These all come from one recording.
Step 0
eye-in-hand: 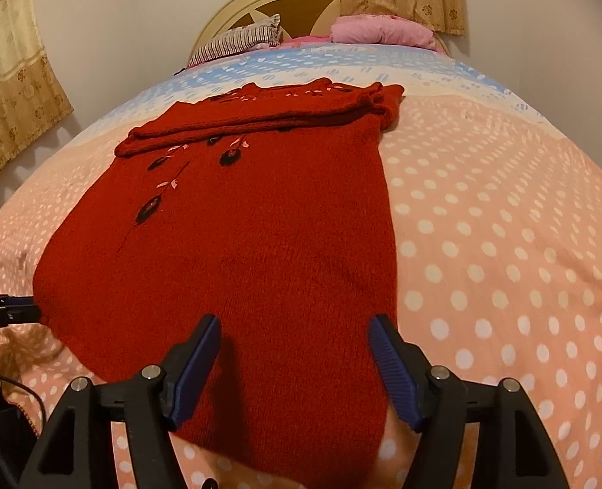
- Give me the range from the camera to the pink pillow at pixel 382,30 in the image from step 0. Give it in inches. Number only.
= 38.5
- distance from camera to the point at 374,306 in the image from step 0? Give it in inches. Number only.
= 4.9
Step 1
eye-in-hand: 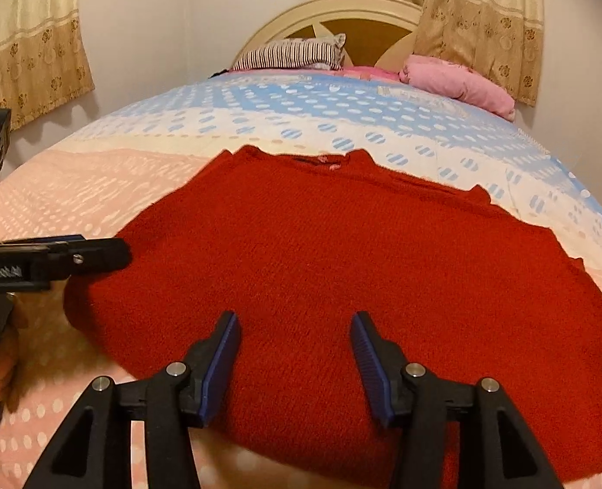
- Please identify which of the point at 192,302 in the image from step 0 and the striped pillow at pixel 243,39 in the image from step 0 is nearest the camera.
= point at 192,302 in the image from step 0
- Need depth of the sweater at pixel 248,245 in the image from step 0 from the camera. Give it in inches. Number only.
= 6.2
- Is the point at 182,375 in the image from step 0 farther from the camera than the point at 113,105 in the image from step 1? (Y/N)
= N
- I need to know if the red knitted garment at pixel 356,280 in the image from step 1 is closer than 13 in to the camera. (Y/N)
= Y
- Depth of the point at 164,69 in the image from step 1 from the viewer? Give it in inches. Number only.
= 61.8
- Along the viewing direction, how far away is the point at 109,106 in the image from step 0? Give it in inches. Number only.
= 60.6
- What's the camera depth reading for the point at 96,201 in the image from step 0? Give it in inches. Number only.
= 9.5
